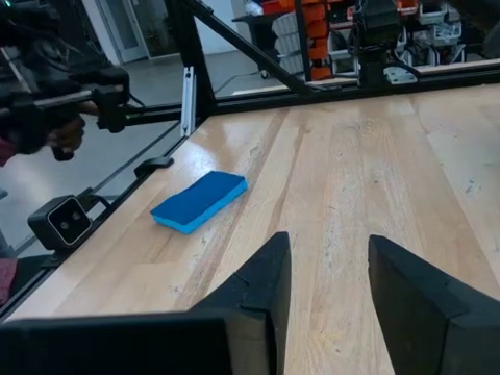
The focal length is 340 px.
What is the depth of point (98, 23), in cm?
463.2
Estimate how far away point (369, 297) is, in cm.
26.4
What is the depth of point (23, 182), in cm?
262.4
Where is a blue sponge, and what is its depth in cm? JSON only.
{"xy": [189, 208], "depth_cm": 40.0}
